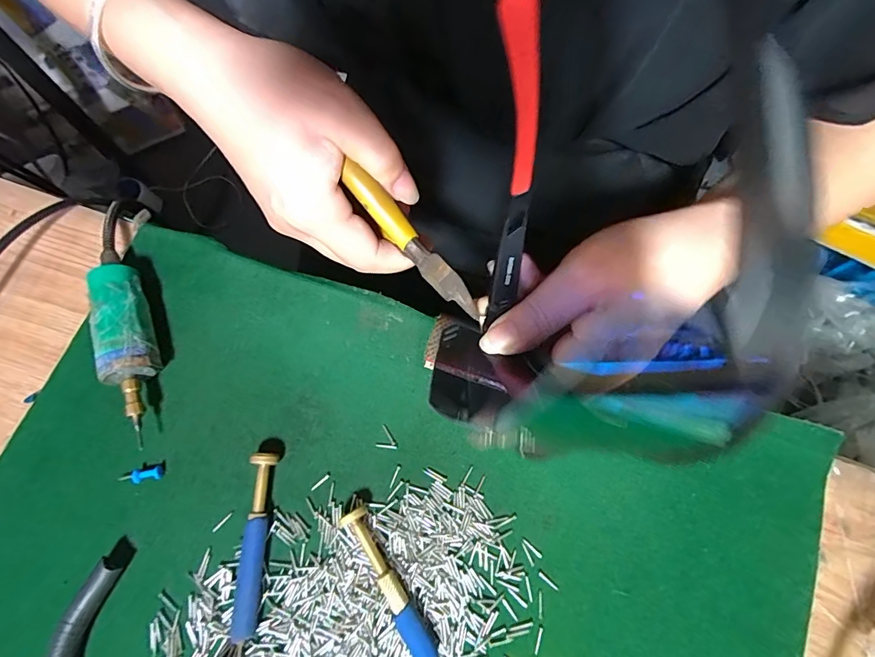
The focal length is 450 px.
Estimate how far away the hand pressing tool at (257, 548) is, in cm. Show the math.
Opposite edges: (266, 452), (239, 645)
True span parallel to the image plane ≈ 9.9 cm
Span in the image = √((266 − 239)² + (645 − 452)²) = 195 px
Depth = focal length × true span ÷ span in the image = 450 × 9.9 ÷ 195 = 22.8 cm
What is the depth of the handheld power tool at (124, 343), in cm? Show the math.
Opposite edges: (111, 262), (141, 448)
True span parallel to the image plane ≈ 10.5 cm
Span in the image = √((141 − 111)² + (448 − 262)²) = 188 px
Depth = focal length × true span ÷ span in the image = 450 × 10.5 ÷ 188 = 25.1 cm
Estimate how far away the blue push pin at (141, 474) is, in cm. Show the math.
Opposite edges: (118, 478), (165, 469)
True span parallel to the image plane ≈ 2.6 cm
Span in the image = √((165 − 118)² + (478 − 469)²) = 48 px
Depth = focal length × true span ÷ span in the image = 450 × 2.6 ÷ 48 = 24.4 cm
